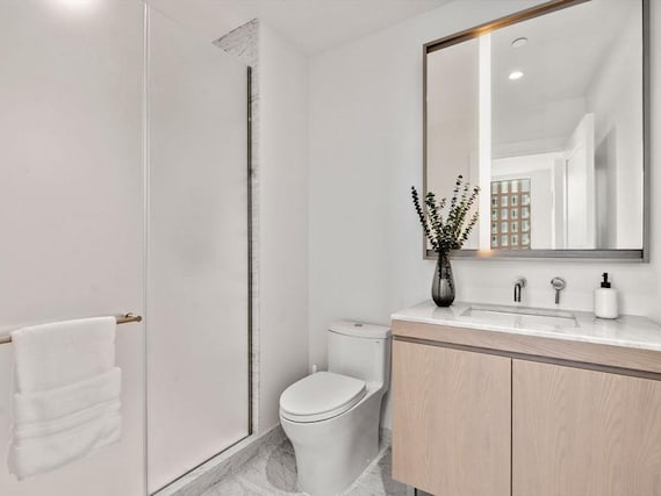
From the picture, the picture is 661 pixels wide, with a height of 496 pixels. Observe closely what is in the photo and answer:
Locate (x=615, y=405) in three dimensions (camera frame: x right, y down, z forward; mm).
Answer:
(884, 491, 1137)

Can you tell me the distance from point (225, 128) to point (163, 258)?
794 millimetres

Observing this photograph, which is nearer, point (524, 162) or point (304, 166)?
point (524, 162)

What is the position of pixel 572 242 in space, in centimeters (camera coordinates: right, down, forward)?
(106, -3, 161)

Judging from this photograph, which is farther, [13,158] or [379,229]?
[379,229]

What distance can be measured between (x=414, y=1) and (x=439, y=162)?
854 mm

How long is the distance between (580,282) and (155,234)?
1.90 m

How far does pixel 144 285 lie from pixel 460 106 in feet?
5.77

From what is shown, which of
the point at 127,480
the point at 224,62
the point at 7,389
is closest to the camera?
the point at 7,389

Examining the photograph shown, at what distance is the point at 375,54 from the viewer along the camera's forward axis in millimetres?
2190

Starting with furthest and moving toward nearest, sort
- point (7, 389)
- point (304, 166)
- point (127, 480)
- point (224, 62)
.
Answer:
point (304, 166) → point (224, 62) → point (127, 480) → point (7, 389)

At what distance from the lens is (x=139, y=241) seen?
5.26 feet

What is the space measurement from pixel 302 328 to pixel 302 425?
835 mm

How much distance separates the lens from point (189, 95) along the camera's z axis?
1.81 metres

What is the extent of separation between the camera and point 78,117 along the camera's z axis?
4.62 feet

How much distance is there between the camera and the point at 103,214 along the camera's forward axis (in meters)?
1.48

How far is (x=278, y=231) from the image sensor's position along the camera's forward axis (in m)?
2.23

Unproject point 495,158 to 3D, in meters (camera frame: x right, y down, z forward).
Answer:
(0.81, -0.44, 1.80)

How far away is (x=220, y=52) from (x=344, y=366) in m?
1.85

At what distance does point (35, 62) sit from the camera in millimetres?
1299

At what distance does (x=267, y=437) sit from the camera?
2.10 meters

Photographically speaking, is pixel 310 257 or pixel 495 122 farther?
pixel 310 257

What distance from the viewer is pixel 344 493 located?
171 centimetres
